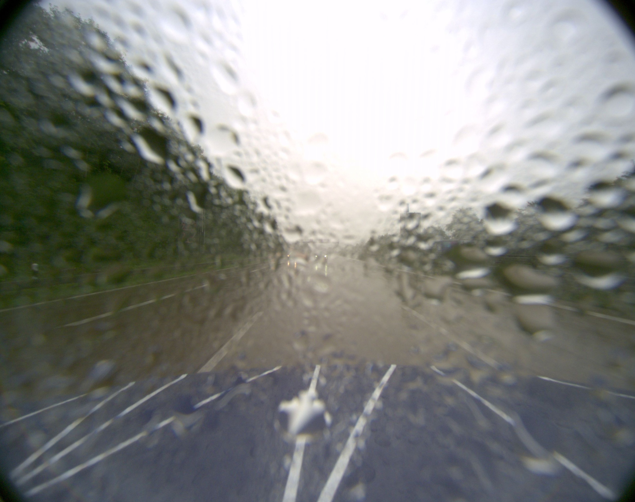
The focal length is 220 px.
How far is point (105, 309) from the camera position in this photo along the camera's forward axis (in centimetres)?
710

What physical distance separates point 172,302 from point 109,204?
19545 mm

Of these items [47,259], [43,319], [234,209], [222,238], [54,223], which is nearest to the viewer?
[43,319]

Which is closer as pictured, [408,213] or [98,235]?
[98,235]

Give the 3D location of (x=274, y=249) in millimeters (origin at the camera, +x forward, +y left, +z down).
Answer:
(70656, 13897, -1294)

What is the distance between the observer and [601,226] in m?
25.1

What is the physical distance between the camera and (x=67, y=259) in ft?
43.8

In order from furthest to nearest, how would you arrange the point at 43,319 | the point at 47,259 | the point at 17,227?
1. the point at 47,259
2. the point at 17,227
3. the point at 43,319

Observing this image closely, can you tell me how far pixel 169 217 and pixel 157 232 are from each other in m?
6.31

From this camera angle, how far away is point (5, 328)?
214 inches

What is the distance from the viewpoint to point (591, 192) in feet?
85.2

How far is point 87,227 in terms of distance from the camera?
1463 cm

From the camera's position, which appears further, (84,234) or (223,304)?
(84,234)

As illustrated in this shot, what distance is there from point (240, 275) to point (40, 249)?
10438 millimetres

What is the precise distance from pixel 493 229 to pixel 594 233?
12856 millimetres

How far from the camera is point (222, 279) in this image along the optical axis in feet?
47.4

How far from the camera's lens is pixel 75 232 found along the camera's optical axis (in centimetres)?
1357

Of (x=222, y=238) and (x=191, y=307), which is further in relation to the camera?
(x=222, y=238)

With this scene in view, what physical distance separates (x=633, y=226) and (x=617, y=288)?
29685mm

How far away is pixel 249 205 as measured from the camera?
62548mm

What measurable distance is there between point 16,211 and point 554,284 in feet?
75.1

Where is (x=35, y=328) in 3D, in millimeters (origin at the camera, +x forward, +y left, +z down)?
(5386, 6850, 1797)

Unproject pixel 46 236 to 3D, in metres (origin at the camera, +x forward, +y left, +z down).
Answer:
(12.47, 15.20, -0.95)
